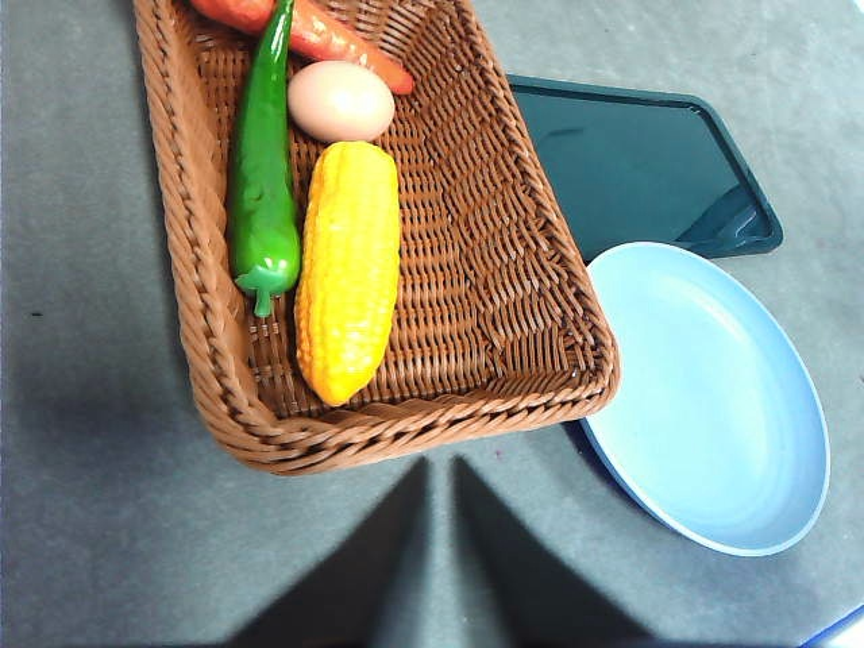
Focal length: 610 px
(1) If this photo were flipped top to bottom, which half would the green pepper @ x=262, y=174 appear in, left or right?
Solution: left
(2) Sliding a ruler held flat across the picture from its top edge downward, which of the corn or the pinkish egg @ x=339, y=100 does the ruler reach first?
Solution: the pinkish egg
